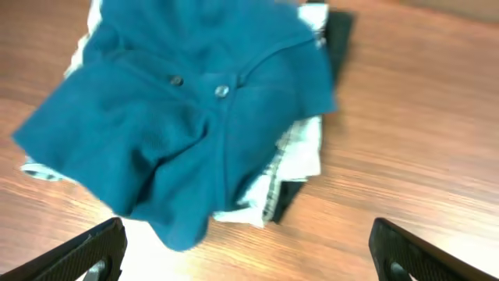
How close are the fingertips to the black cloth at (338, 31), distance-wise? approximately 262 mm
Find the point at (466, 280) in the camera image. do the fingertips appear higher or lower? higher
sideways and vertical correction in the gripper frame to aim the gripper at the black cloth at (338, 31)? right: 99 mm; up: 58 mm
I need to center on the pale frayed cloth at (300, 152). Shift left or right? right
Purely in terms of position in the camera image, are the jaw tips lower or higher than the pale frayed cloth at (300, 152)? lower
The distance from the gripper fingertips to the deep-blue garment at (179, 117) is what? approximately 138 mm
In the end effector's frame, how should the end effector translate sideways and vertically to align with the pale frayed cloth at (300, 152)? right: 50 mm; down: 46 mm
